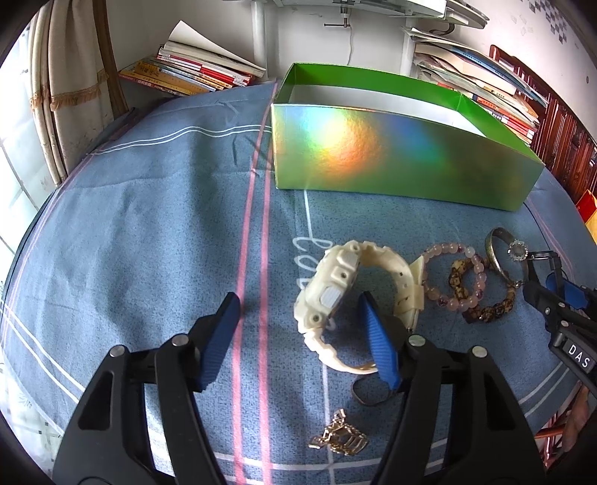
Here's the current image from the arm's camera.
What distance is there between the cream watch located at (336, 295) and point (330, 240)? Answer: 0.067 m
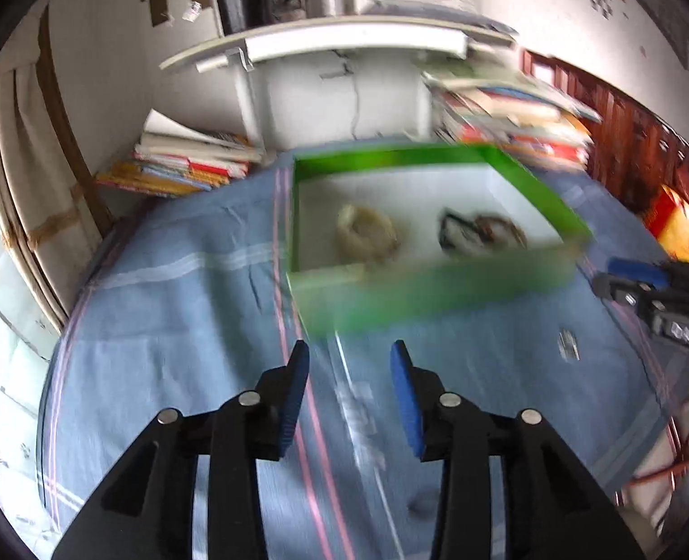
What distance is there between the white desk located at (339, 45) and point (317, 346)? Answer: 0.299 m
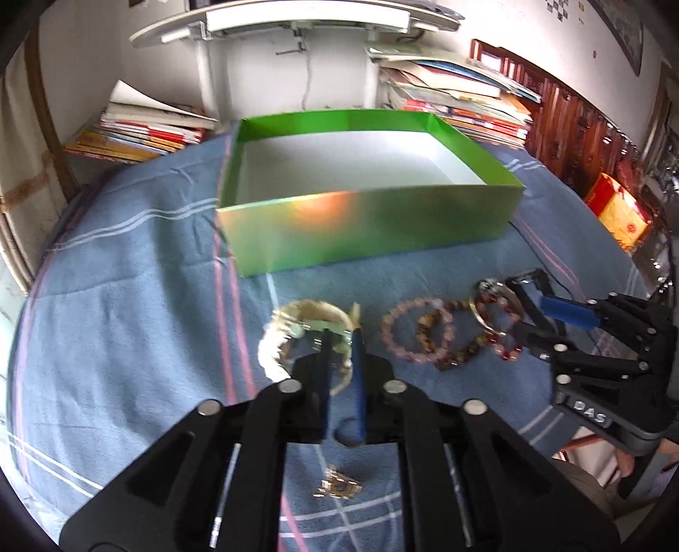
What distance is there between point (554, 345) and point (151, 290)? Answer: 0.325 m
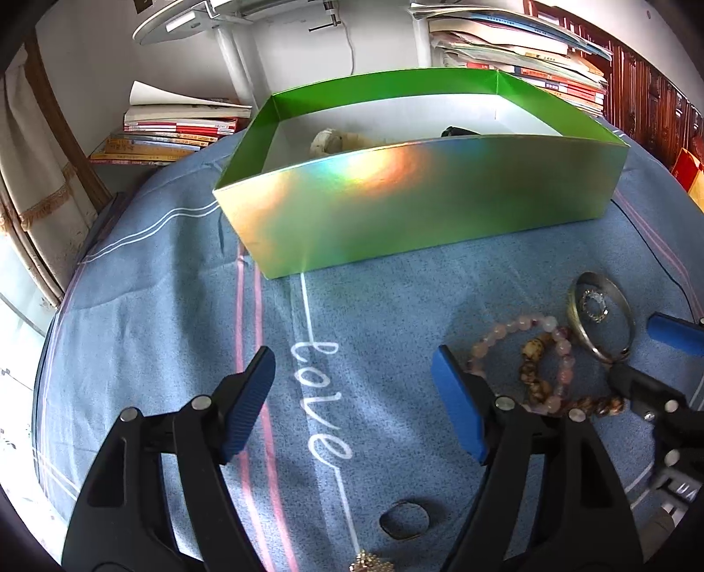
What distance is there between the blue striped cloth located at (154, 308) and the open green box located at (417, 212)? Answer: 0.209 m
